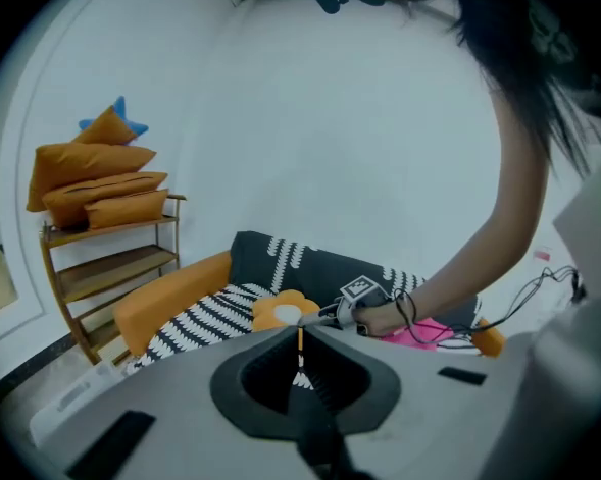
what depth is point (232, 256) at
Roughly is fine.
Answer:
From the lens, point (232, 256) is about 75 centimetres away.
Locate an orange flower pillow and estimate the distance from the camera (centimetres). If it isn't there, say 'N/A'.
Answer:
(285, 311), 58 centimetres
